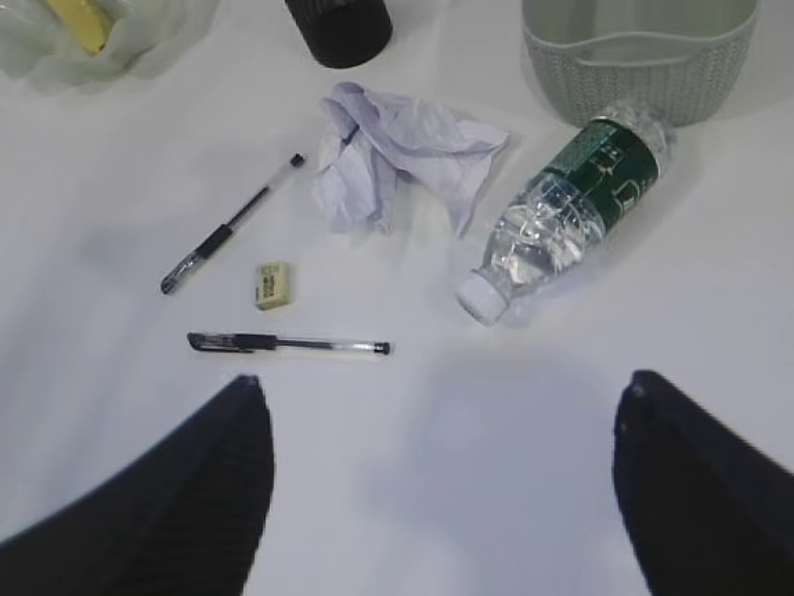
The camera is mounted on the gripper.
- To keep the bottle at (573, 203) from colliding with the eraser, which sideways direction in the image should it not be moved, left or right?
A) left
B) right
- A) left
- In the camera image, is it false that the eraser isn't on the bottle at (573, 203)'s left?
A) yes
B) no
- A) yes
